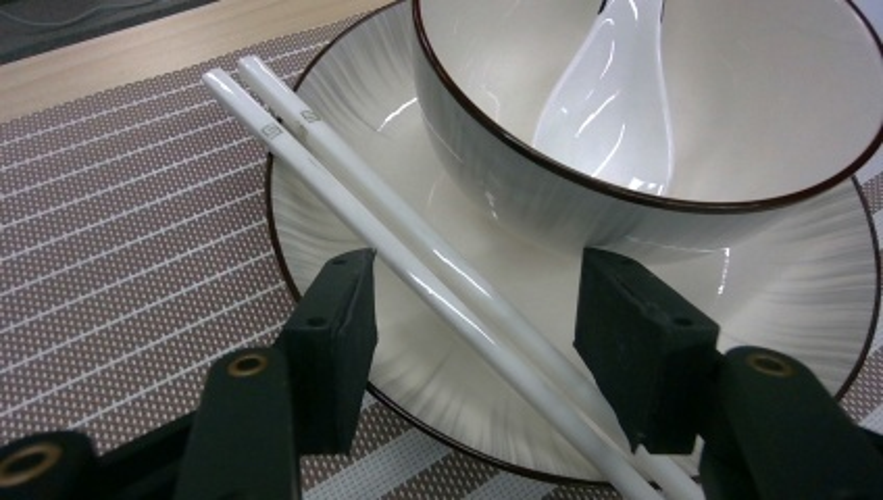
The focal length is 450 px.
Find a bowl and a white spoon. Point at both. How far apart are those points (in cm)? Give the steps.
Bowl: at (542, 157), depth ≈ 8.6 cm
White spoon: at (613, 94), depth ≈ 14.0 cm
Difference across the image ≈ 4.6 cm
Depth difference = 14.0 - 8.6 = 5.4 cm
Straight-line distance = √(difference across the image² + depth difference²) = √(4.6² + 5.4²) = 7.1 cm
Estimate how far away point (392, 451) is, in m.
0.127
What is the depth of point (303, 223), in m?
0.128
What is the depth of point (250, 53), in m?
0.197
